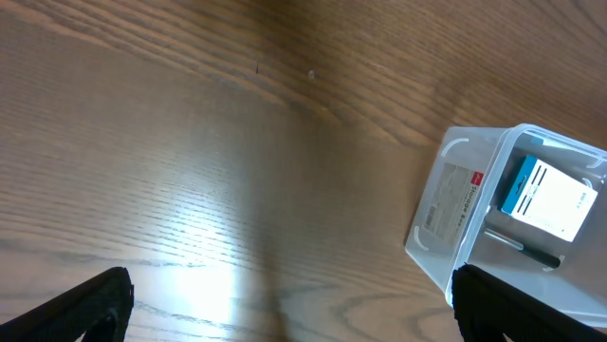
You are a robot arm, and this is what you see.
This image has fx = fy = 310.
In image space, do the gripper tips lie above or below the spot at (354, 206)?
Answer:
below
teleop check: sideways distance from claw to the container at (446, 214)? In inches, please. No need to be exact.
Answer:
right 6 in
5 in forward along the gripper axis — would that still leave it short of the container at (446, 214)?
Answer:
yep
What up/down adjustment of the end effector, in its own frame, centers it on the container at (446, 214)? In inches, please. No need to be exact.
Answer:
down 4 in
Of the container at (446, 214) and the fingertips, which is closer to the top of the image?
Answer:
the container at (446, 214)
